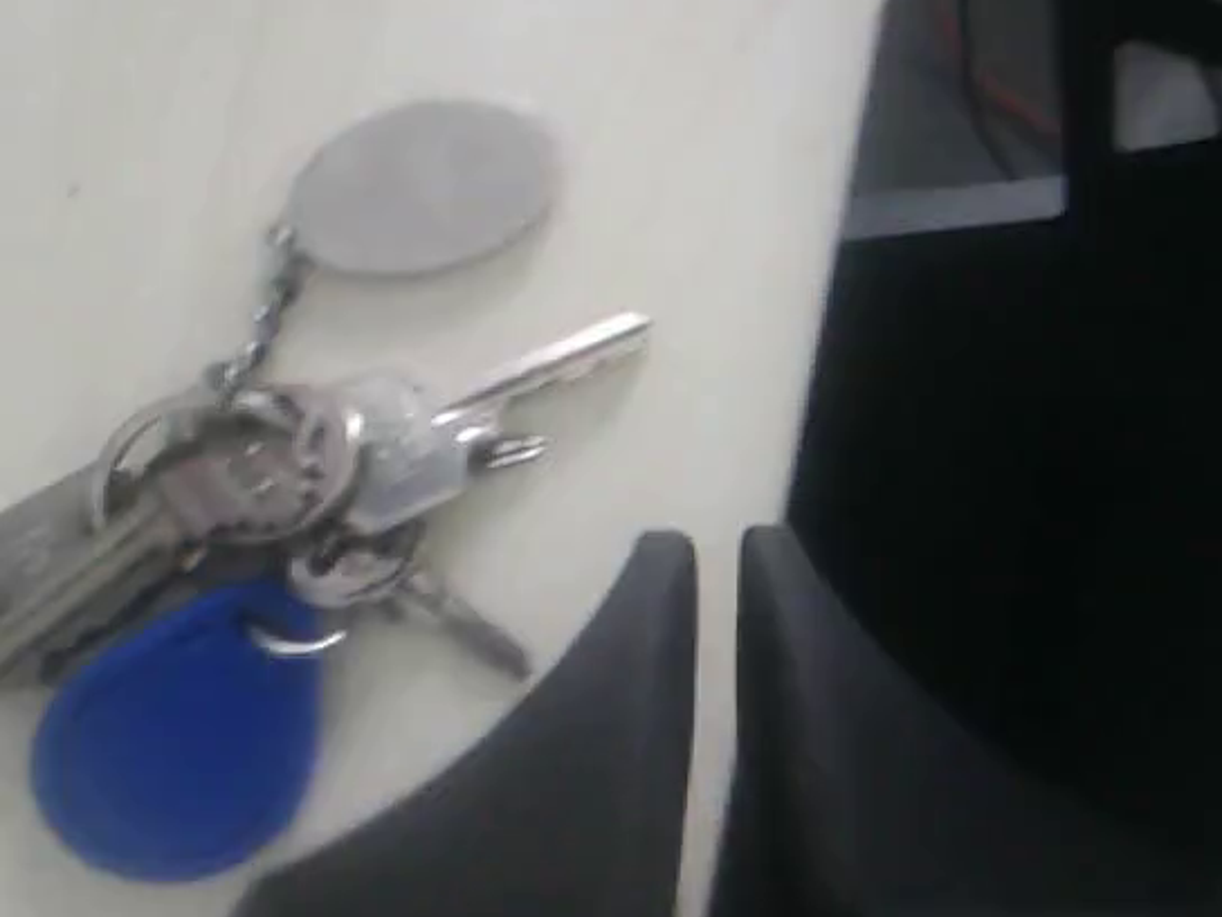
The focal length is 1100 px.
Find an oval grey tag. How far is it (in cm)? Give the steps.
Pixel: (423, 185)
Edges: (293, 187), (555, 187)
Span in pixels = 555 - 293 = 262 px
True span ≈ 3.6 cm
Distance from the camera = focal length · true span / span in pixels = 1100 · 3.6 / 262 = 15.1 cm
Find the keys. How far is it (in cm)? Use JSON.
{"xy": [272, 475], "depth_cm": 14.2}
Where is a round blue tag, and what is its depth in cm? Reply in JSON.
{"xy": [183, 731], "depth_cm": 13.6}
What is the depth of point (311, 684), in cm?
14.2
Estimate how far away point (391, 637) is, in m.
0.146
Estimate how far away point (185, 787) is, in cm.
13.6
